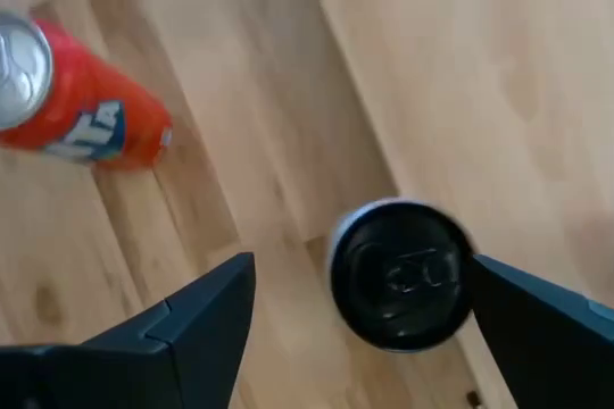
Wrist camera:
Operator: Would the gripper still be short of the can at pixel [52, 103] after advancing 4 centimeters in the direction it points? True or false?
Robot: True.
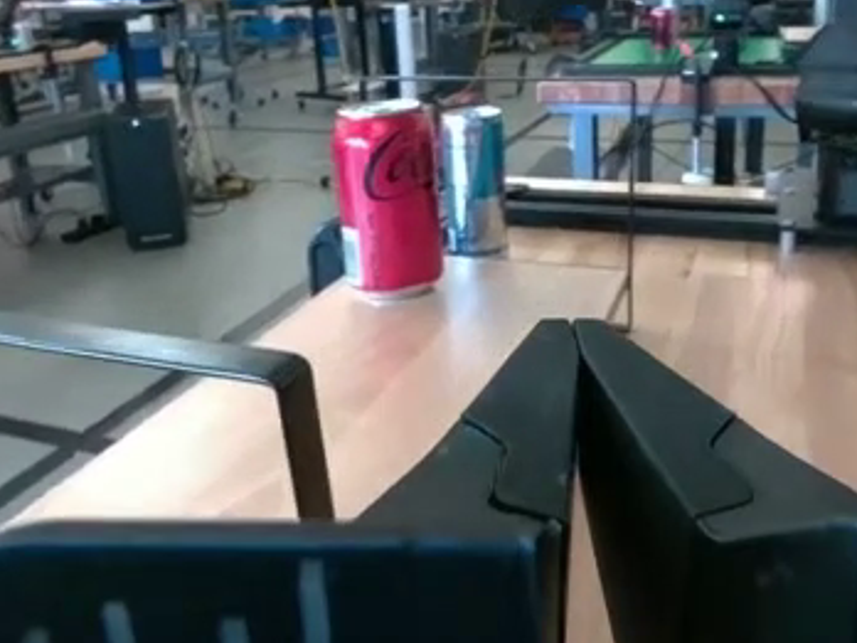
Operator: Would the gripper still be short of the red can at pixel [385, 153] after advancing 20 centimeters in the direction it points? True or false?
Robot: True.
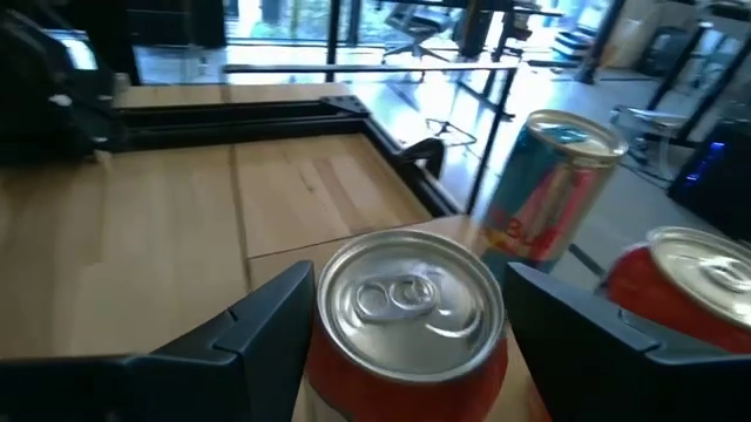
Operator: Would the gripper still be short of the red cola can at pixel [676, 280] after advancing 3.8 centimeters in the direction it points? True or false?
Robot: False.
